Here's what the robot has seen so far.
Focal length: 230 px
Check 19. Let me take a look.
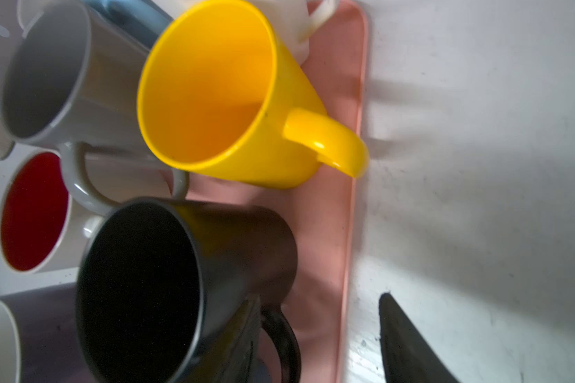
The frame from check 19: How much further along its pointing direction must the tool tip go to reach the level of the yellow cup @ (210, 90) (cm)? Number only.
9.0
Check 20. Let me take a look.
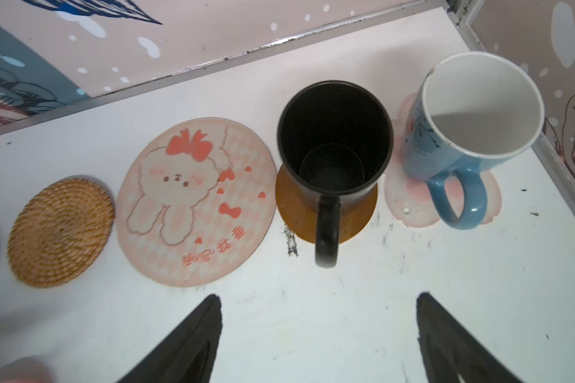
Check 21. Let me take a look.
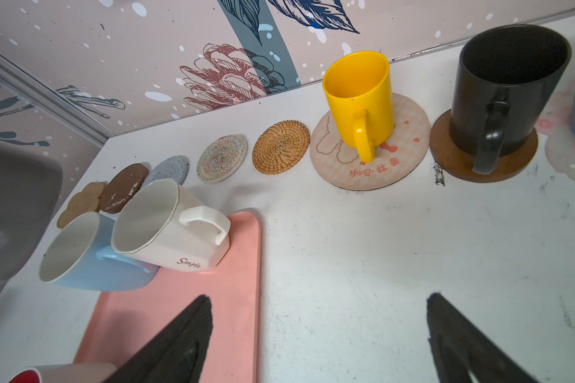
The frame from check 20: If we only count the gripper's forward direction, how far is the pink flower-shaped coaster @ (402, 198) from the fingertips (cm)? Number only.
15.1
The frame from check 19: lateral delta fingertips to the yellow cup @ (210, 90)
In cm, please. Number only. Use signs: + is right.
-6.6
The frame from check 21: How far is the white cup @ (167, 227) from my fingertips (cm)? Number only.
20.6
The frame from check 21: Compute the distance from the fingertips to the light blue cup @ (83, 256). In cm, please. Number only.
31.7
